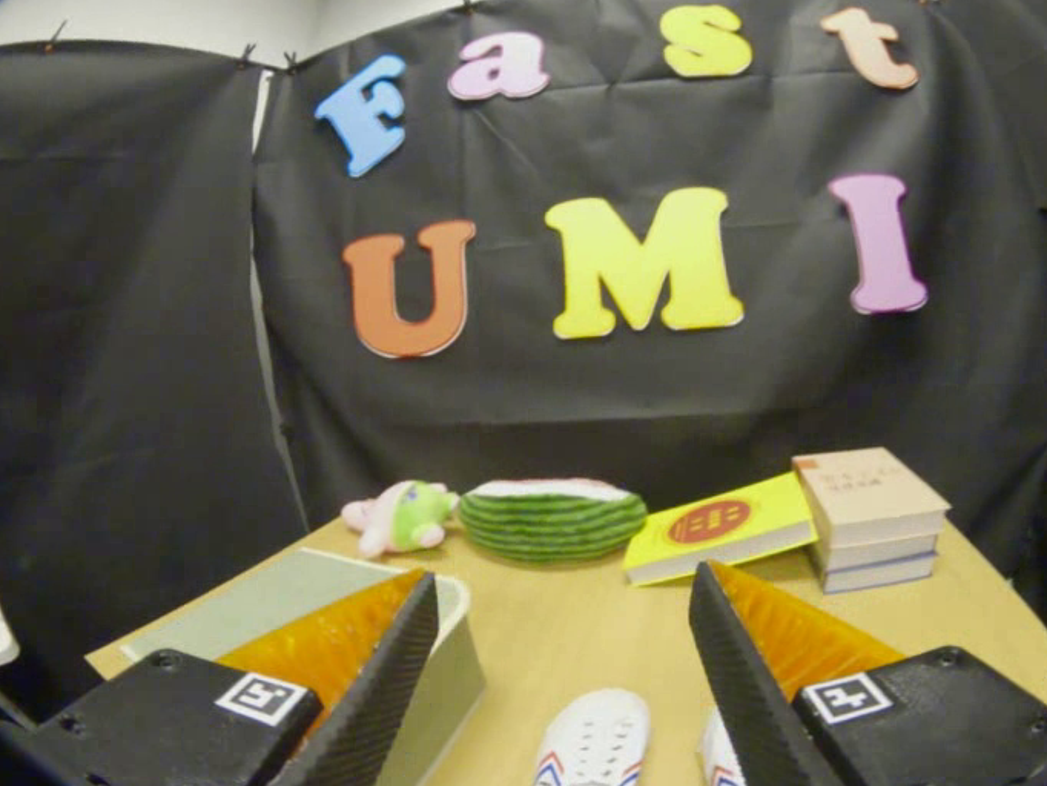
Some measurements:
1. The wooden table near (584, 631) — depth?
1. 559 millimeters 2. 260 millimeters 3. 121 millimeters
1.
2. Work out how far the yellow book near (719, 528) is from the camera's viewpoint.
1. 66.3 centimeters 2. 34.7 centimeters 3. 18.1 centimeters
1.
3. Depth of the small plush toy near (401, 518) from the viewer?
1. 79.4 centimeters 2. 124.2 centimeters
1.
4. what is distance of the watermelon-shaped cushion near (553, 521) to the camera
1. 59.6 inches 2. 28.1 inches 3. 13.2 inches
2.
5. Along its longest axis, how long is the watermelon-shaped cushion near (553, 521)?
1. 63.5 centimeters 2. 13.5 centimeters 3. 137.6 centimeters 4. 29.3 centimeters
4.
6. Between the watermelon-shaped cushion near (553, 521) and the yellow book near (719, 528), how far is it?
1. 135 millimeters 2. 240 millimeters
2.
